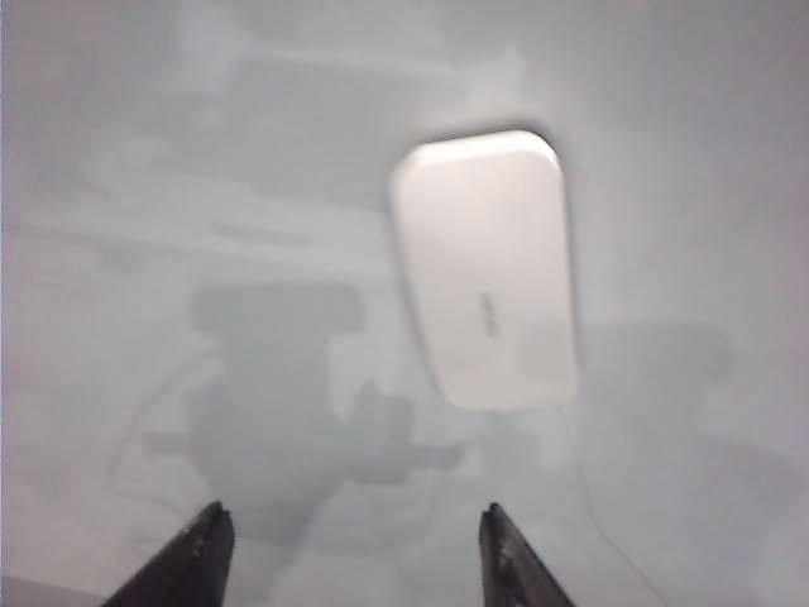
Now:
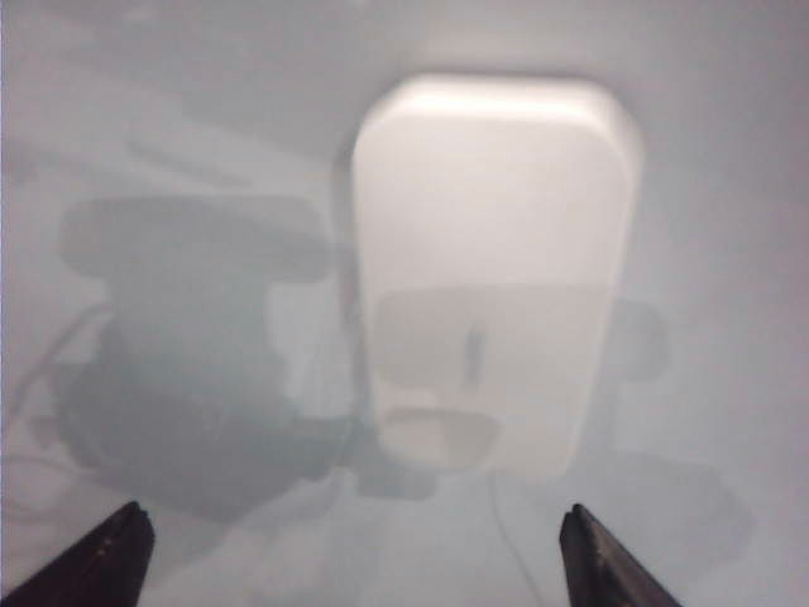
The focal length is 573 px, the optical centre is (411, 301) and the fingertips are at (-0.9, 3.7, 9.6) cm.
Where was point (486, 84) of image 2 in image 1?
[462, 142]
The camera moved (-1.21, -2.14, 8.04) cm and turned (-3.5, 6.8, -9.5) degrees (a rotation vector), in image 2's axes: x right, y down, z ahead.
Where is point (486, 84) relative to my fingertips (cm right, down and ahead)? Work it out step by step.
Same point in image 1: (462, 142)
Lens distortion: small
Without the rotation = (462, 142) rotated by (3.5, -6.8, 9.5) degrees = (423, 110)
Shift in x = 423 - 486 = -63 px
Pixels from centre = 423 - 411 = 12 px
Depth = (focal length * move right - pixels from centre * move ahead) / shift = (573 * (-1.21) - 12 * 8.04) / (-63) = (-693.33 - 96.48) / (-63) = -789.81 / (-63) = 12.5 cm
Right of the camera = (x - centre x) * depth / focal length = (486 - 411) * 12.5 / 573 = 1.6 cm
Down from the camera = (y - centre y) * depth / focal length = (84 - 301) * 12.5 / 573 = -4.7 cm
From the fingertips = (right, down, depth) - fingertips = (1.6, -4.7, 12.5) - (-0.9, 3.7, 9.6) = (2.5, -8.4, 2.9) cm
Would the fingertips close on that exact spot? no
